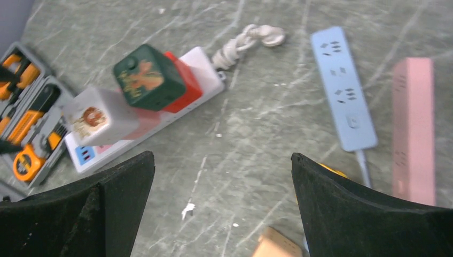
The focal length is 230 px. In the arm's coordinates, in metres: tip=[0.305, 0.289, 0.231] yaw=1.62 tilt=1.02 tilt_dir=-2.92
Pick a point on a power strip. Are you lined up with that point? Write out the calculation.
Power strip: at (414, 174)
Spot straight below the gripper: (266, 156)
Gap right in the image ≈ 0.179 m
Gap up in the image ≈ -0.022 m
Image right, in the arm's axes = (cos(yaw), sin(yaw)) = (cos(1.62), sin(1.62)) = (-0.049, 0.999)
Image up, in the arm's axes = (-sin(yaw), cos(yaw)) = (-0.999, -0.049)
Move = gap right × image right + gap up × image up = 0.179 × (-0.049, 0.999) + (-0.022) × (-0.999, -0.049) = (0.013, 0.180) m
New position = tip + move = (0.305, 0.289) + (0.013, 0.180) = (0.318, 0.469) m
Length of the move = √(0.013² + 0.180²) = 0.180 m
Lined up (within 0.02 m)? 0.180 ≥ 0.02, so no
